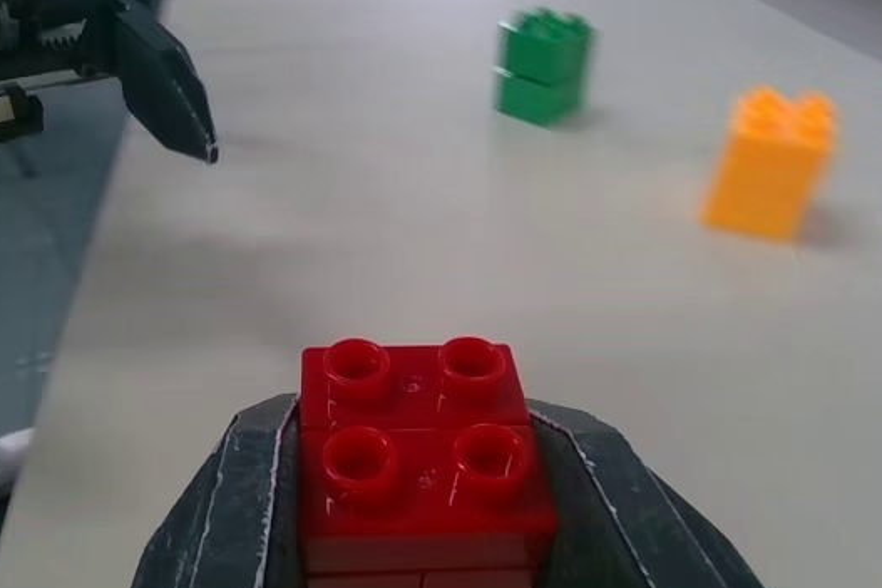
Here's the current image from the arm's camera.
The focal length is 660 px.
Q: Can u tell how long the yellow-orange cube at (782,139) is
(a) 48 mm (b) 30 mm (c) 19 mm
A: a
Q: Determine whether the green cube at (548,44) is wider than 21 mm.
(a) Yes (b) No
A: a
Q: Estimate the camera's range to the yellow-orange cube at (782,139).
(a) 219 mm (b) 110 mm
A: a
Q: Depth reading at the green cube at (548,44)?
(a) 84 mm (b) 288 mm (c) 191 mm (d) 127 mm
A: b
